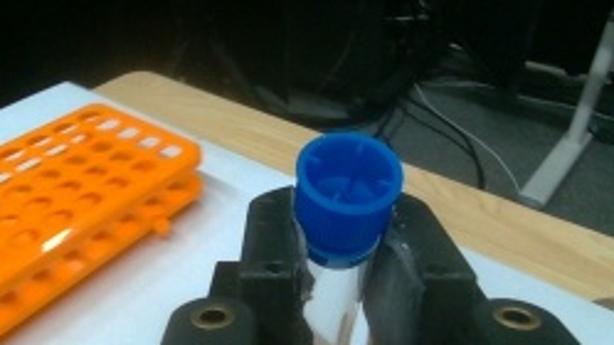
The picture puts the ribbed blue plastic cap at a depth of 7.4 centimeters.
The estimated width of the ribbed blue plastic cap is 1.3 centimeters.
